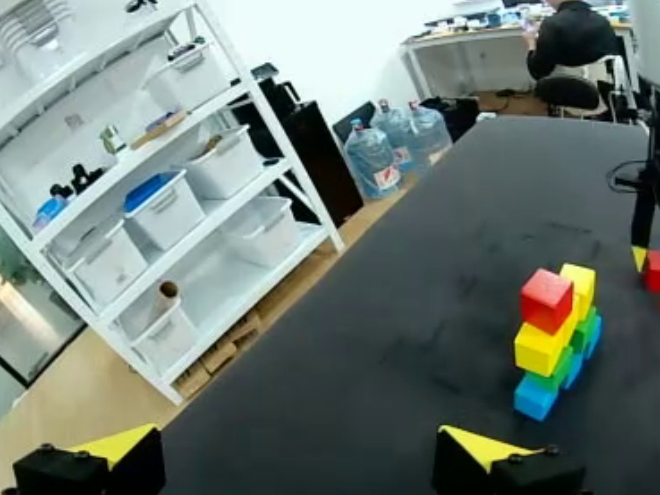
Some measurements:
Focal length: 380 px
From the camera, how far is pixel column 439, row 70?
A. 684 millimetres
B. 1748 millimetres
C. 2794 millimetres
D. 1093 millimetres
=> C
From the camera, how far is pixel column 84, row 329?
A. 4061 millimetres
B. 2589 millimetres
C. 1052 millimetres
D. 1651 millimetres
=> B
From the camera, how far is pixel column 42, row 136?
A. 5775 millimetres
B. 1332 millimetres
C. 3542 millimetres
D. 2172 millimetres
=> B
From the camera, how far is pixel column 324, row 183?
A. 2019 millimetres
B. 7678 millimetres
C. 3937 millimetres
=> A
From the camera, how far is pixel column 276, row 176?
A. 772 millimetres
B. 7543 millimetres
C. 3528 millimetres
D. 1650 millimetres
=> D
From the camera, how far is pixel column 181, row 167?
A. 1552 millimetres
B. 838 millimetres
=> A
